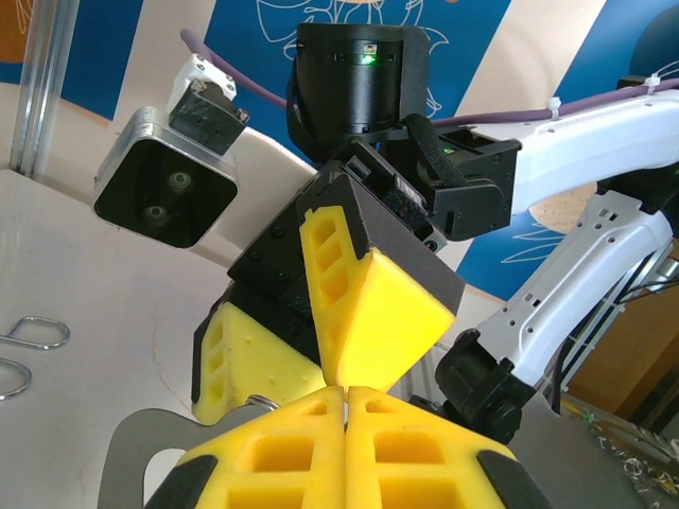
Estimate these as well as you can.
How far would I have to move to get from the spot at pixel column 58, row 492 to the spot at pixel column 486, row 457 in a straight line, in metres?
approx 0.330 metres
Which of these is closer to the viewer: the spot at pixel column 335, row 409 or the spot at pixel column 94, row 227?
The spot at pixel column 335, row 409 is closest.
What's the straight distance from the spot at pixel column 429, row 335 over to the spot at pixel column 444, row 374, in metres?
Approximately 0.350 metres.
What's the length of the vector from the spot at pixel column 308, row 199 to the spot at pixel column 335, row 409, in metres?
About 0.089 metres, straight-line.
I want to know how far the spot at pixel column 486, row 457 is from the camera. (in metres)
Somewhere near 0.063 metres.
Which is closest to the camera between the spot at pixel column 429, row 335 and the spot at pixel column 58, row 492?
the spot at pixel column 429, row 335
